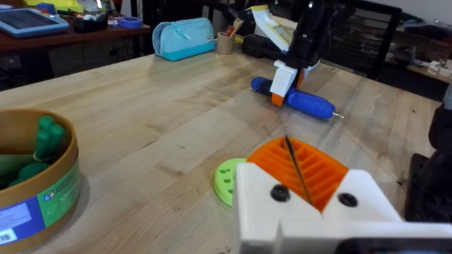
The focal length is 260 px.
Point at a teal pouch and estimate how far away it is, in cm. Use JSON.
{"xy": [188, 39], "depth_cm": 71.7}
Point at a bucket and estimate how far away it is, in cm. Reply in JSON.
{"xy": [49, 197], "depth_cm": 24.7}
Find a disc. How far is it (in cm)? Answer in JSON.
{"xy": [227, 179], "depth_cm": 35.3}
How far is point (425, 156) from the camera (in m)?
0.473
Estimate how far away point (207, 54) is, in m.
0.761
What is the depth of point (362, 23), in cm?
131.3
